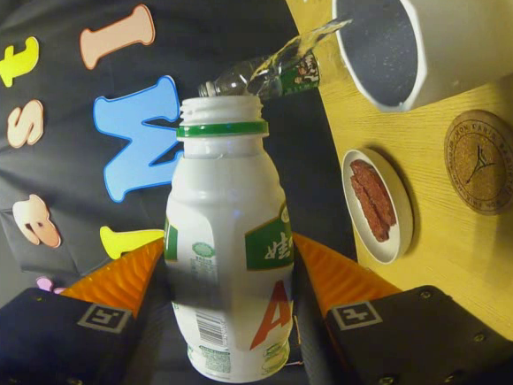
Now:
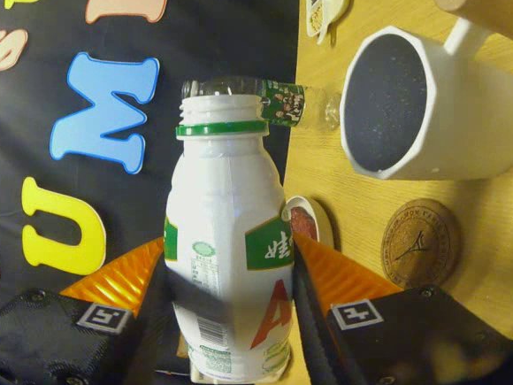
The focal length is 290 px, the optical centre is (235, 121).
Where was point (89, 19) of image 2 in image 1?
[90, 65]
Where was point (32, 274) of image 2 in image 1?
hidden
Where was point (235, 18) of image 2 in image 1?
[221, 9]
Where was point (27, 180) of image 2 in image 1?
[102, 229]
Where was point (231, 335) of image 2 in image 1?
moved
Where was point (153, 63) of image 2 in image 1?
[167, 80]
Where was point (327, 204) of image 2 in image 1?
[381, 147]
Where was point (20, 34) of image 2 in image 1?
[34, 105]
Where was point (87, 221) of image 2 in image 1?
hidden
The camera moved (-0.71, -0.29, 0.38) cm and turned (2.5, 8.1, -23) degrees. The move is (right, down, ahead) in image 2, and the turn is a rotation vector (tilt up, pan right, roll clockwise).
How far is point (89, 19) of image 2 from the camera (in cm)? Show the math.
In image 1: (90, 65)
Lens distortion: too large to triangulate
Depth by eye ≈ 80.7 cm
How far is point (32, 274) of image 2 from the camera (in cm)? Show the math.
In image 1: hidden, so can't triangulate
Depth by eye ≈ 62.2 cm
